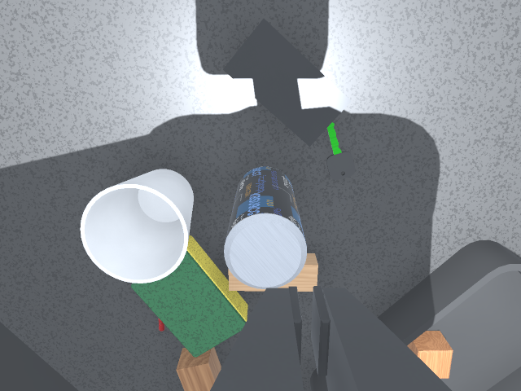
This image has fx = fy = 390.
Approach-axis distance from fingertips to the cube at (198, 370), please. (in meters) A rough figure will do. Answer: I'd say 0.23 meters.
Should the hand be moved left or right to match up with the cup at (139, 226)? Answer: Left, I think.
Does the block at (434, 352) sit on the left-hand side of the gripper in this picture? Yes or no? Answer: no
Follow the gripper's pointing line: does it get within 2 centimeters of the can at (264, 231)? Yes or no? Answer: no
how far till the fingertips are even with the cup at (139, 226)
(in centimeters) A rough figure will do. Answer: It's 24 centimeters.
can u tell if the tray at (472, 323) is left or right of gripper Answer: The answer is right.
